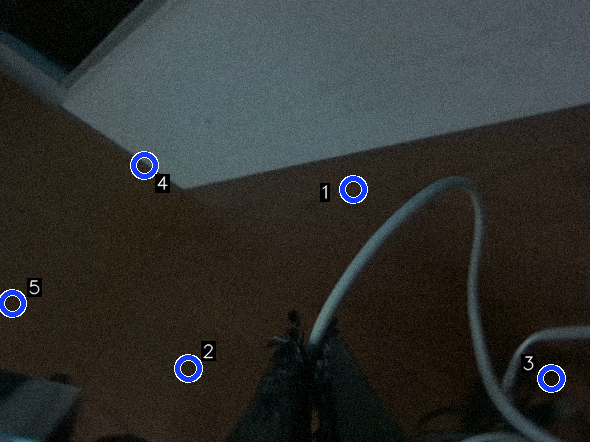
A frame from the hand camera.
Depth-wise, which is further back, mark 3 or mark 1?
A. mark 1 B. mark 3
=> A
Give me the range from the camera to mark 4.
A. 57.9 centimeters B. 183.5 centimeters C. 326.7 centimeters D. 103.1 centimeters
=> D
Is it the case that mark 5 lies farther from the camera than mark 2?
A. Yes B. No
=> A
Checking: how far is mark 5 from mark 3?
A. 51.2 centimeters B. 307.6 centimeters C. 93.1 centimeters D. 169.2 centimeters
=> C
